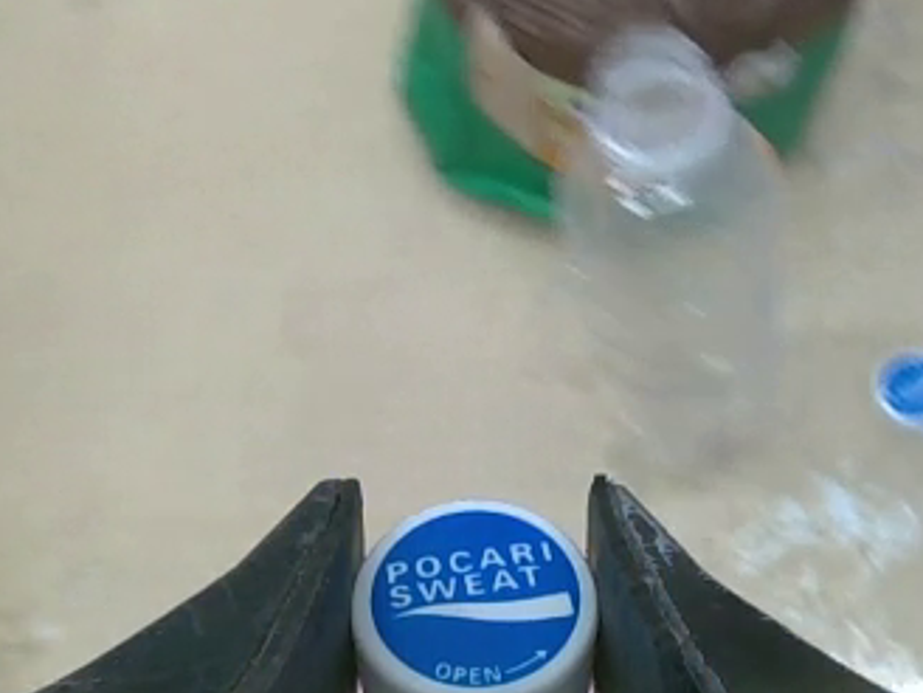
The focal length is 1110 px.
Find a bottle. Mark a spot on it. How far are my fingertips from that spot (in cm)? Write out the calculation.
Where the fingertips would meet: pixel (476, 508), depth ≈ 14.9 cm
Bottle: pixel (668, 187), depth ≈ 27.4 cm
Ahead = object depth - fingertip depth = 27.4 - 14.9 = 12.5 cm
Right of the fingertips ≈ 4.6 cm
Down from the fingertips ≈ -6.4 cm
Distance = √(ahead² + right² + down²) = √(12.5² + 4.6² + (-6.4)²) = 14.8 cm
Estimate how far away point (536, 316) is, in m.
0.473
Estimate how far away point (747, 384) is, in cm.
37.3
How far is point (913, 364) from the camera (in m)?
0.418
